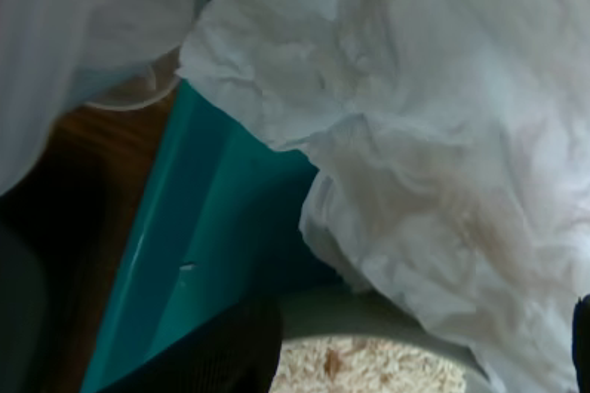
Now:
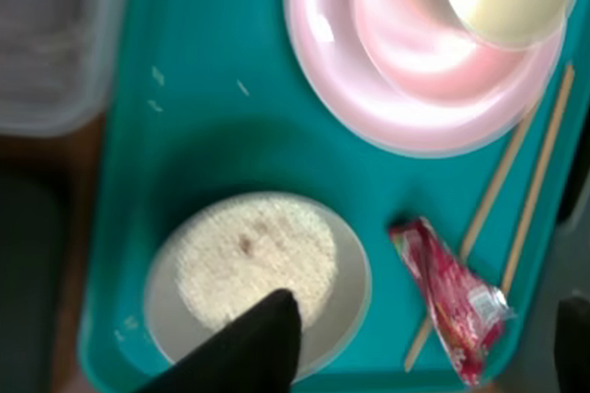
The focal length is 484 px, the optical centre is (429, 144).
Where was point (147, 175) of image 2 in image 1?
[212, 218]
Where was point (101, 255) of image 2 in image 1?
[118, 327]
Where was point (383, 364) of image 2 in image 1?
out of view
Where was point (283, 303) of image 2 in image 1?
on the gripper
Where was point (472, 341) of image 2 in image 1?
out of view
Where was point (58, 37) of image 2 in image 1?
out of view
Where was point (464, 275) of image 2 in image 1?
out of view
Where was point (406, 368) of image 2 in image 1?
out of view
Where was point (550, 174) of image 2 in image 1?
out of view
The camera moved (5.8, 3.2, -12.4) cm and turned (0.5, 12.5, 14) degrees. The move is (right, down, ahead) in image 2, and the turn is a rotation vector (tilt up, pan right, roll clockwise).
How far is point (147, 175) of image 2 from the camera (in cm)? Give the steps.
Match in image 1: (212, 218)
Lens distortion: small
Without the rotation = (212, 218) rotated by (-0.5, -12.5, -14) degrees = (99, 303)
Shift in y = 303 - 175 = 128 px
Pixels from centre = 303 - 144 = 159 px
Depth = (focal length × move down - pixels from centre × move ahead) / shift = (484 × 3.2 - 159 × (-12.4)) / 128 = (1548.8 - (-1971.6)) / 128 = 3520.4 / 128 = 27.5 cm
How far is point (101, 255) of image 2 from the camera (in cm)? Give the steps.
Match in image 1: (118, 327)
Lens distortion: small
Without the rotation = (118, 327) rotated by (-0.5, -12.5, -14) degrees = (10, 462)
Shift in y = 462 - 255 = 207 px
Pixels from centre = 462 - 144 = 318 px
Depth = (focal length × move down - pixels from centre × move ahead) / shift = (484 × 3.2 - 318 × (-12.4)) / 207 = (1548.8 - (-3943.2)) / 207 = 5492 / 207 = 26.5 cm
